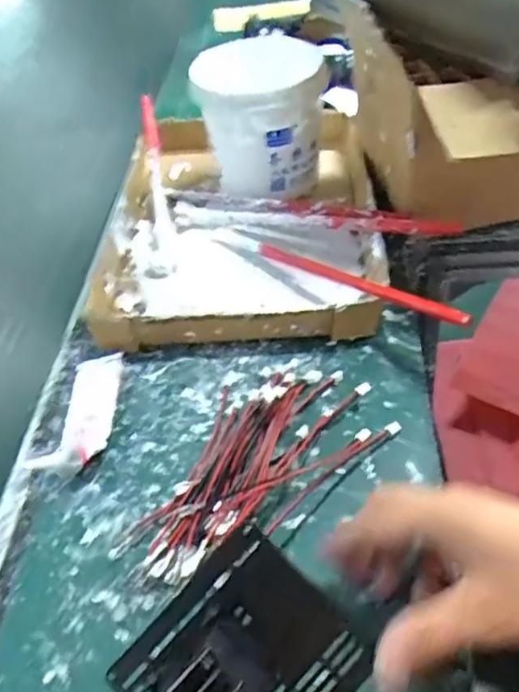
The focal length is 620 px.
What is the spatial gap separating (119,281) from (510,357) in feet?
2.355

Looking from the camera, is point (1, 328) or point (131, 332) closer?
point (131, 332)

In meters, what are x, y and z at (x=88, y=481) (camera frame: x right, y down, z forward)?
(-0.114, 0.090, 0.421)

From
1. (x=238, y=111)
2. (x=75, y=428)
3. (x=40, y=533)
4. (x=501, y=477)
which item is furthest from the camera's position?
(x=501, y=477)

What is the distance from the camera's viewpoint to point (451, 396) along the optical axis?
96.5cm

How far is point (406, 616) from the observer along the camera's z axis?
0.277 meters

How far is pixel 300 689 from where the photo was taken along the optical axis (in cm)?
28.9

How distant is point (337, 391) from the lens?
1.477ft

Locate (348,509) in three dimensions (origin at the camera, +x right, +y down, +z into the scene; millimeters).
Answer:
(54, 100, 382)

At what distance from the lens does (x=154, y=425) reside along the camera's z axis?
44.9 centimetres

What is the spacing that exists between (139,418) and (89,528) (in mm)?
85

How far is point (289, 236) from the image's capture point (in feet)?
1.839

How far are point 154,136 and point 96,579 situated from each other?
46.3 cm

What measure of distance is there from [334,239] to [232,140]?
0.140 m

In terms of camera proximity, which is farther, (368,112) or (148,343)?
(368,112)

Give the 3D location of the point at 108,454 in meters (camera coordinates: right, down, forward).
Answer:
(-0.104, 0.074, 0.434)

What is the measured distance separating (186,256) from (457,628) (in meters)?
0.390

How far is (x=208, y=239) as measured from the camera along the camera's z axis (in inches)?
22.80

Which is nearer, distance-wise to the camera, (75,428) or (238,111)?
(75,428)

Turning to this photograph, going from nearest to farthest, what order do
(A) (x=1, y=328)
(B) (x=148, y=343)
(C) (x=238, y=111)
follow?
(B) (x=148, y=343), (C) (x=238, y=111), (A) (x=1, y=328)

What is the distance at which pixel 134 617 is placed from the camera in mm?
356

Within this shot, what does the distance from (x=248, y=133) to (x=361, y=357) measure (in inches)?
9.43

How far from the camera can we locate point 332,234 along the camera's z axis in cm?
53.3
